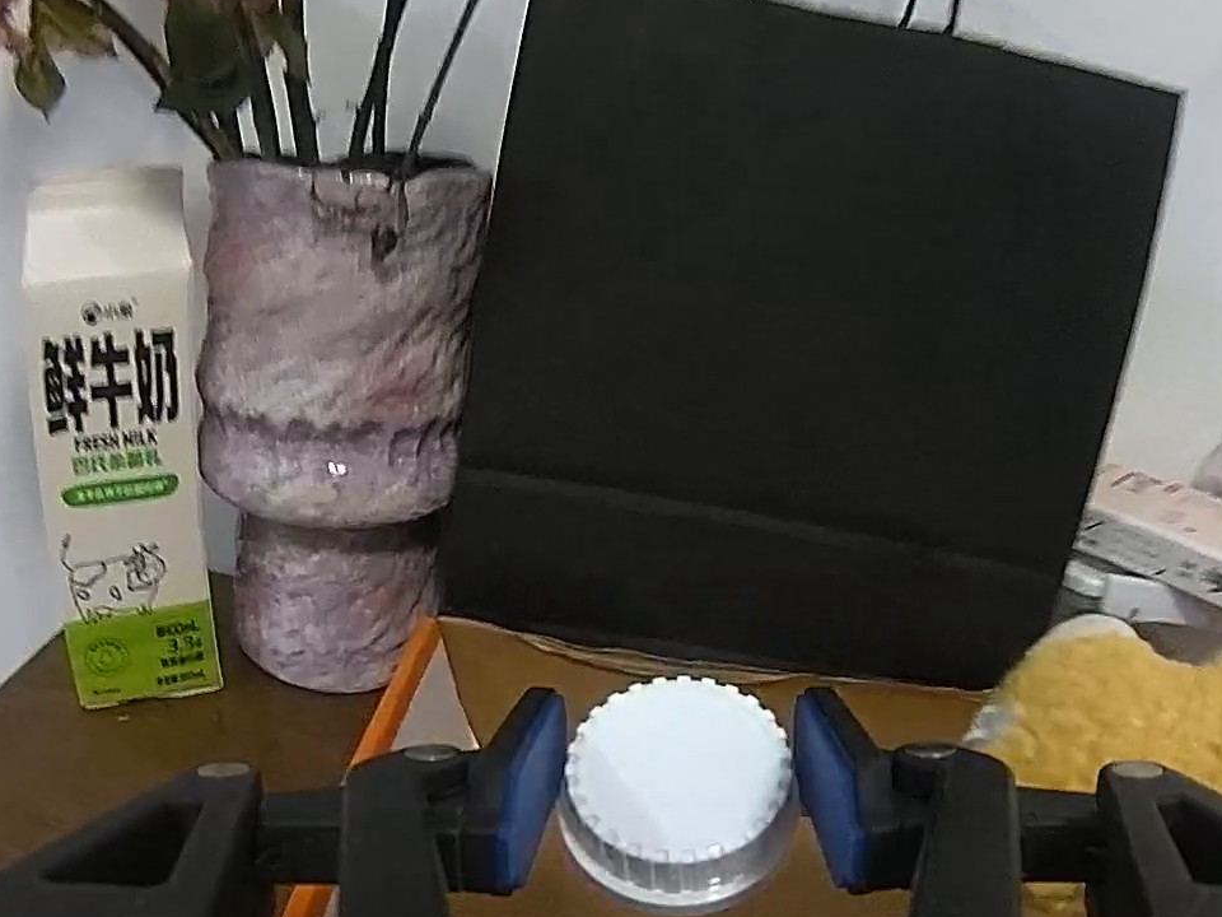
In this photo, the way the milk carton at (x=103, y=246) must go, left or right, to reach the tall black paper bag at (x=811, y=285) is right.
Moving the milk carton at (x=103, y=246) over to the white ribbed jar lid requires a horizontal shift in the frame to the right.
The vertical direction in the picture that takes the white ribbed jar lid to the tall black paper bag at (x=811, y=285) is up.
